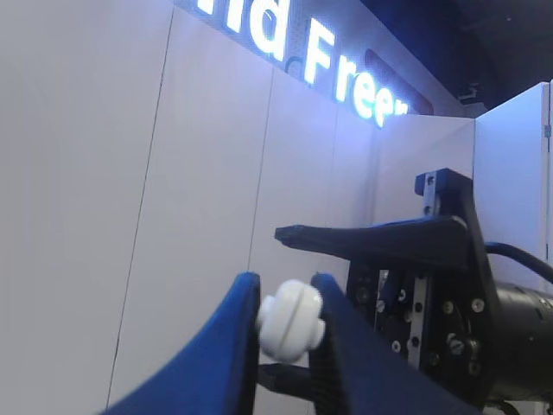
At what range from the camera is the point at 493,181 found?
69.09 inches

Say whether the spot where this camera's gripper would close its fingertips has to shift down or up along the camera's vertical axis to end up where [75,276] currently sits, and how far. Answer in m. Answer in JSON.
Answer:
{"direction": "down", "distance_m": 0.162}

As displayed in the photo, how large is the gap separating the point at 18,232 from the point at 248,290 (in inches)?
38.62

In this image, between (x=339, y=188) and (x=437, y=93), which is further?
(x=437, y=93)

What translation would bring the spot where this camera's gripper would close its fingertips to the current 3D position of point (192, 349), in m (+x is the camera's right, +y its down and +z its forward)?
(-0.018, -0.003, -0.041)

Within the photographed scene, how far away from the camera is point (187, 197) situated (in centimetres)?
124.8

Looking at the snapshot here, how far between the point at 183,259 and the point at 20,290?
0.42 meters

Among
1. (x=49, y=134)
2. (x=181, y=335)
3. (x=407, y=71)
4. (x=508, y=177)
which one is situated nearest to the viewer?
(x=49, y=134)

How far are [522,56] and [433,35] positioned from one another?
0.80 metres

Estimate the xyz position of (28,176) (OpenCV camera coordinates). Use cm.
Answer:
(-54.8, -3.7, 94.2)

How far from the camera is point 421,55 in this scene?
3.46 meters

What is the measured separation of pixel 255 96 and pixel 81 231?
0.74 m

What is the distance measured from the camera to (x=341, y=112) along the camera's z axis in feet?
6.07

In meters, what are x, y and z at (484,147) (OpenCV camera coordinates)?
(0.893, -0.199, 1.850)

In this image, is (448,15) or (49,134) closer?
(49,134)

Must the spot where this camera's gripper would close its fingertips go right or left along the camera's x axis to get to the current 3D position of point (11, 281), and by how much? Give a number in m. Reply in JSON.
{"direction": "left", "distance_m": 0.559}

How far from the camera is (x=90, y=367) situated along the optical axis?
3.307 feet

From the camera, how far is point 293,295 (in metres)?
0.09

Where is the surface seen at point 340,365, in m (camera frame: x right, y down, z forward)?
(0.011, 0.031, 0.076)

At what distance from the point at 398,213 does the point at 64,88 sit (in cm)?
141.9

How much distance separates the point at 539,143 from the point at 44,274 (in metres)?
1.61

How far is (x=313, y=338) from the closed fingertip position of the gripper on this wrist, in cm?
3.2

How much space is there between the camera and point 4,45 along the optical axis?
926 mm

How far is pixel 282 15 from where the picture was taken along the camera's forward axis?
7.817ft

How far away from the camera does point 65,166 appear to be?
1003 mm

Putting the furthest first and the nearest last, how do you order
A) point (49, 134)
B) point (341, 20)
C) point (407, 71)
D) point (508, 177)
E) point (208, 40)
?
point (407, 71) → point (341, 20) → point (508, 177) → point (208, 40) → point (49, 134)

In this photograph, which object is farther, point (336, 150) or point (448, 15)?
point (448, 15)
